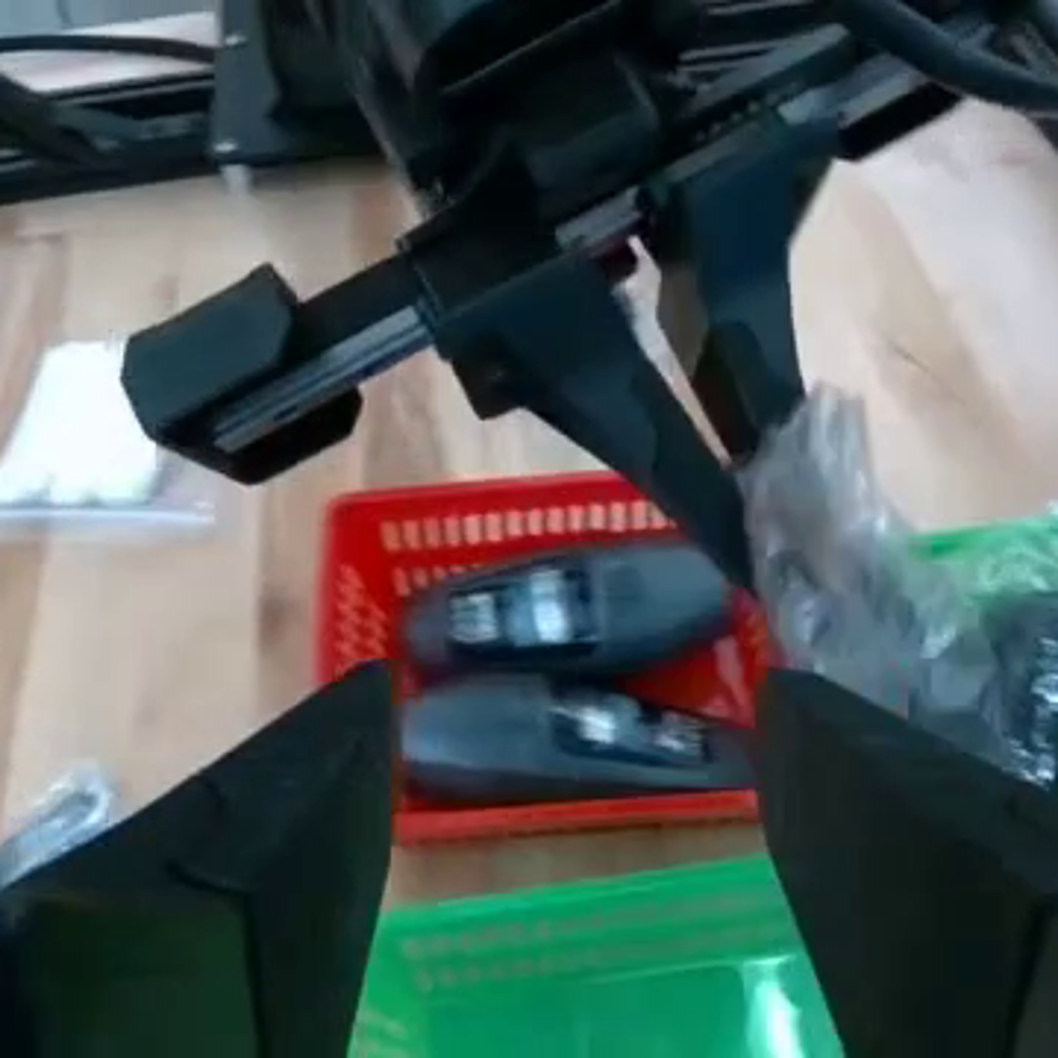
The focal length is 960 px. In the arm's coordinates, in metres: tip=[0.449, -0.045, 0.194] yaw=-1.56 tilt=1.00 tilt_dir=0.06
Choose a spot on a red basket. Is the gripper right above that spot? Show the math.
Red basket: pixel (409, 533)
Going straight down, the gripper lands at: (577, 1020)
Offset right in the picture ≈ -0.048 m
Offset up in the picture ≈ 0.143 m
Picture right, in the arm's axes = (cos(yaw), sin(yaw)) = (cos(-1.56), sin(-1.56)) = (0.011, -1.000)
Picture up, in the arm's axes = (-sin(yaw), cos(yaw)) = (1.000, 0.011)
Move = offset right × picture right + offset up × picture up = -0.048 × (0.011, -1.000) + 0.143 × (1.000, 0.011) = (0.142, 0.050) m
Target = tip + move = (0.449, -0.045) + (0.142, 0.050) = (0.591, 0.005) m
Distance to move = √(0.142² + 0.050²) = 0.151 m
Lined up (within 0.02 m)? 0.151 ≥ 0.02, so no
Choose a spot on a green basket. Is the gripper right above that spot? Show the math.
Green basket: pixel (645, 965)
Going straight down, the gripper lands at: (577, 1020)
Offset right in the picture ≈ 0.020 m
Offset up in the picture ≈ 0.013 m
Picture right, in the arm's axes = (cos(yaw), sin(yaw)) = (cos(-1.56), sin(-1.56)) = (0.011, -1.000)
Picture up, in the arm's axes = (-sin(yaw), cos(yaw)) = (1.000, 0.011)
Move = offset right × picture right + offset up × picture up = 0.020 × (0.011, -1.000) + 0.013 × (1.000, 0.011) = (0.013, -0.020) m
Target = tip + move = (0.449, -0.045) + (0.013, -0.020) = (0.462, -0.065) m
Distance to move = √(0.013² + (-0.020)²) = 0.024 m
Lined up (within 0.02 m)? 0.024 ≥ 0.02, so no
